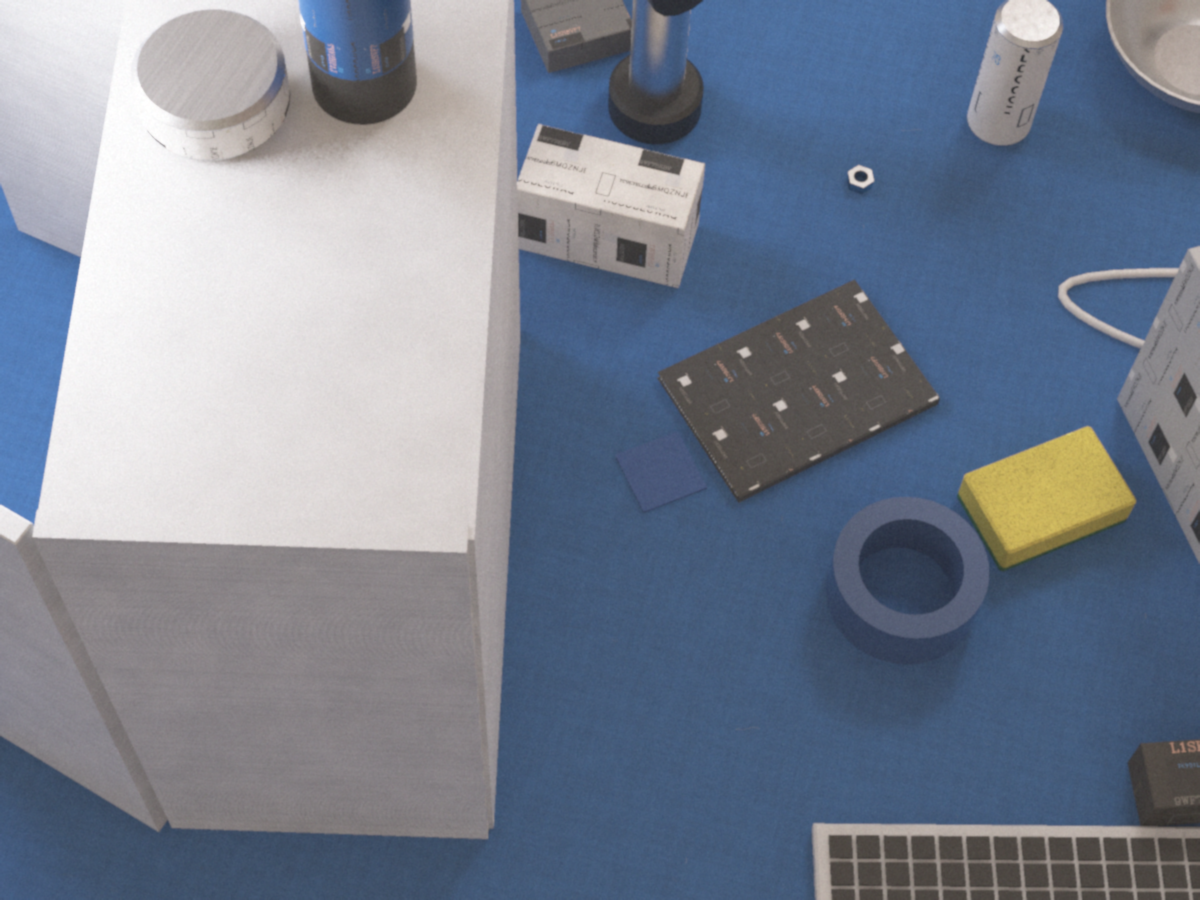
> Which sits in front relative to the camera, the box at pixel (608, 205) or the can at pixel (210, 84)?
the can
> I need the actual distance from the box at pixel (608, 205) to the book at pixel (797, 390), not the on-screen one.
0.20 metres
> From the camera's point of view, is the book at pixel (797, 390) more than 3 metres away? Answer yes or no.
no
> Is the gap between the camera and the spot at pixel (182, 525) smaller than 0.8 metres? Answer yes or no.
no
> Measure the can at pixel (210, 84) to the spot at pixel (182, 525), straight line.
0.25 metres
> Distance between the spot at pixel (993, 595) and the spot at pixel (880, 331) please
0.23 metres
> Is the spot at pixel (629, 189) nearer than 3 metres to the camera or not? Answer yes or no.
yes
